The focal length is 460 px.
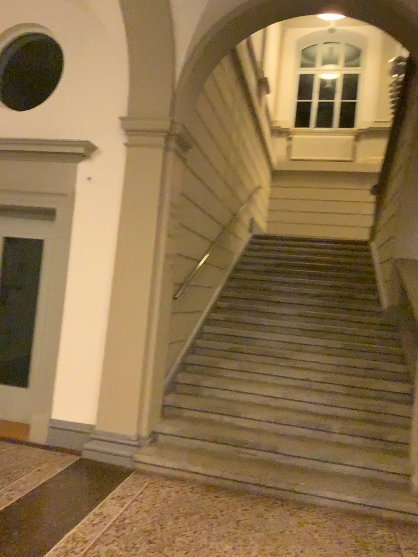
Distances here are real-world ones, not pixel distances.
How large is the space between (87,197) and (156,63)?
1347mm

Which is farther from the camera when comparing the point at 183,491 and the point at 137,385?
the point at 137,385

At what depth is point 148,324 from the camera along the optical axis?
403 cm

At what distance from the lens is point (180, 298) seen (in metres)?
4.71

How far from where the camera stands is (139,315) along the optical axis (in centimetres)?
403

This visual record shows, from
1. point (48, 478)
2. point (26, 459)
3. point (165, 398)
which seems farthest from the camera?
point (165, 398)

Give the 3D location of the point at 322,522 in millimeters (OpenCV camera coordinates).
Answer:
(791, 1733, 3217)

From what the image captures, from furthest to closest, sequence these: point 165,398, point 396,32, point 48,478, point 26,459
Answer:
point 165,398
point 396,32
point 26,459
point 48,478

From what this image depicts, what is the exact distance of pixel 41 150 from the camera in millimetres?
4320

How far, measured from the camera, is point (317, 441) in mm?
4020

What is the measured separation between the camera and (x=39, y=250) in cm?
479

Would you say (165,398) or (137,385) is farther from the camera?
(165,398)

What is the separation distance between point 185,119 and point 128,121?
51cm

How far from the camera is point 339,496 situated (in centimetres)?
341

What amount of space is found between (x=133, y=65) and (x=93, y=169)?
0.98m

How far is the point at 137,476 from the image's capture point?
143 inches

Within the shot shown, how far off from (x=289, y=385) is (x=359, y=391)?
26.6 inches

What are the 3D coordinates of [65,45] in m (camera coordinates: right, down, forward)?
(-1.37, -2.17, 4.44)

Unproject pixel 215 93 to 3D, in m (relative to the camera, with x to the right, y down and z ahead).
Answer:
(0.08, -1.87, 4.86)

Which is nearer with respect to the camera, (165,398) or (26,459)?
(26,459)

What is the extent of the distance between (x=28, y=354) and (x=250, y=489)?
8.69 ft

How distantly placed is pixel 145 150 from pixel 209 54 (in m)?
1.08

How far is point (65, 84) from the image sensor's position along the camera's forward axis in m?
4.45
